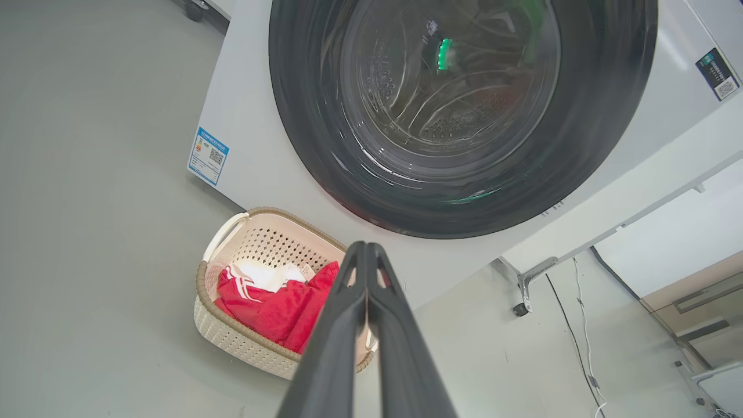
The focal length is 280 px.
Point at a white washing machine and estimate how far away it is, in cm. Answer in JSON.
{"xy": [424, 121], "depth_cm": 45.7}
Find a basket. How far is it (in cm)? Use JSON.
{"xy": [264, 235], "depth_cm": 49.9}
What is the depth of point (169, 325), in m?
0.393
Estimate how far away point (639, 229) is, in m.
2.664
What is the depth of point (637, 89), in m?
0.302
